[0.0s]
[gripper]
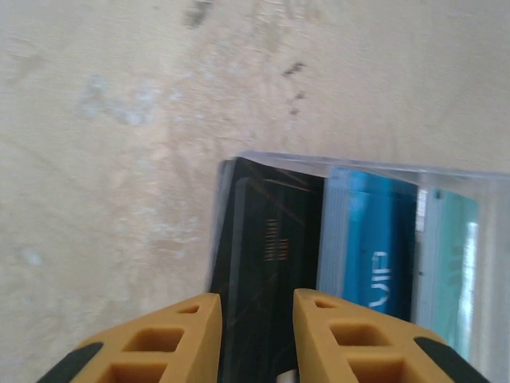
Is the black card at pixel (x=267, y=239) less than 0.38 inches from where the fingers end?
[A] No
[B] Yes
A
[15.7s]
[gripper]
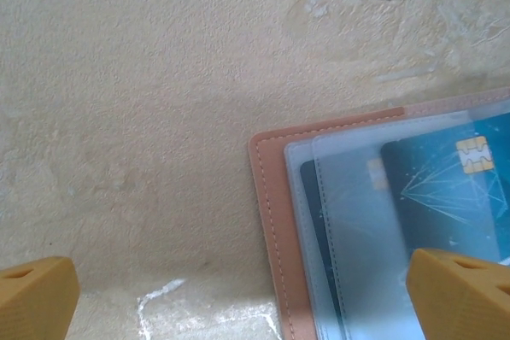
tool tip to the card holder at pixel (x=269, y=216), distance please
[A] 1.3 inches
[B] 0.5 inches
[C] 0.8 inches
A
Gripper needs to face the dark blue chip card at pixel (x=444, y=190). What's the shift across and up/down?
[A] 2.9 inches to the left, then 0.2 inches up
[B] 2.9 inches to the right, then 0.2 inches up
B
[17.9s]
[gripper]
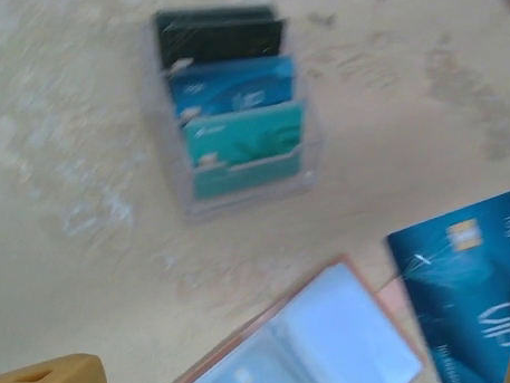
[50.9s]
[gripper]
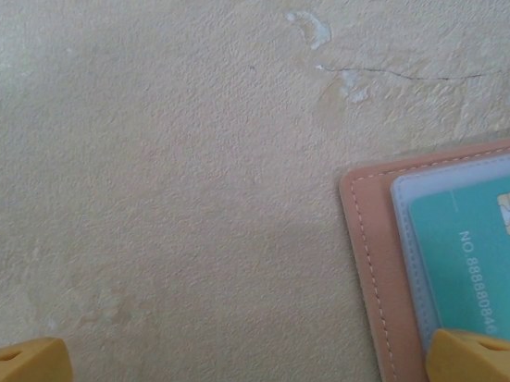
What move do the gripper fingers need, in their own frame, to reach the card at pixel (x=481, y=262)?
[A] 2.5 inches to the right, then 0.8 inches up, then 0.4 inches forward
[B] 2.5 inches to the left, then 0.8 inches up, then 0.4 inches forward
A
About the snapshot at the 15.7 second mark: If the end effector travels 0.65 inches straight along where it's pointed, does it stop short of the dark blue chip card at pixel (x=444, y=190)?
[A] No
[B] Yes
B
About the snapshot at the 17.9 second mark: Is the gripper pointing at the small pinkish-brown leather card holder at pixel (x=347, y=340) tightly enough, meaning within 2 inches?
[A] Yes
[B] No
B
